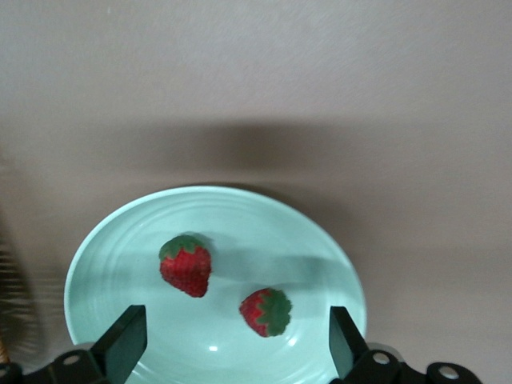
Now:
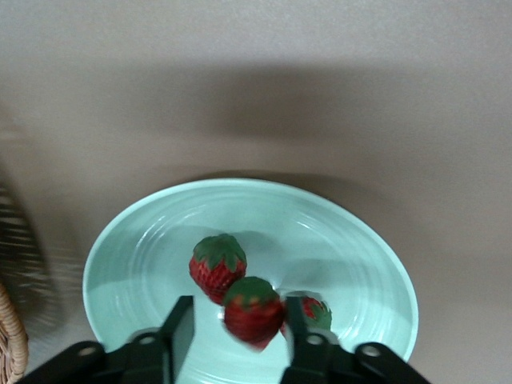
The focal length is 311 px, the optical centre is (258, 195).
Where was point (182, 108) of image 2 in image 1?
[149, 134]
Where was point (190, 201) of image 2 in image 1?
[159, 212]
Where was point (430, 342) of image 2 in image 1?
[387, 327]
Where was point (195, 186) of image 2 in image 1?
[162, 195]
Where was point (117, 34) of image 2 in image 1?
[93, 78]
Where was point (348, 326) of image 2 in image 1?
[311, 319]
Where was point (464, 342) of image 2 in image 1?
[415, 324]
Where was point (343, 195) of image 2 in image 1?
[289, 197]
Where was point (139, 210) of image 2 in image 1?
[115, 222]
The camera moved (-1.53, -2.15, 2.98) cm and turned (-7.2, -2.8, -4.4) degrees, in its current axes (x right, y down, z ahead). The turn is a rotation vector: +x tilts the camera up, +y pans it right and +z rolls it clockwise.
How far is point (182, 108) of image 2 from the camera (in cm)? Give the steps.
In image 1: (149, 134)
Lens distortion: small
Without the rotation = (149, 134) rotated by (7.2, 2.8, 4.4) degrees = (169, 86)
Parallax in y = 86 - 108 = -22 px
Pixels from centre = 86 - 195 = -109 px
Depth = (focal length * move down - pixels from centre * move ahead) / parallax = (311 * (-2.15) - (-109) * 2.98) / (-22) = (-668.65 - (-324.82)) / (-22) = -343.83 / (-22) = 15.6 cm
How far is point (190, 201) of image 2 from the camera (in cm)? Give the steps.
In image 1: (159, 212)
Lens distortion: small
Without the rotation = (159, 212) rotated by (7.2, 2.8, 4.4) degrees = (176, 166)
Parallax in y = 166 - 201 = -35 px
Pixels from centre = 166 - 195 = -29 px
Depth = (focal length * move down - pixels from centre * move ahead) / parallax = (311 * (-2.15) - (-29) * 2.98) / (-35) = (-668.65 - (-86.42)) / (-35) = -582.23 / (-35) = 16.6 cm
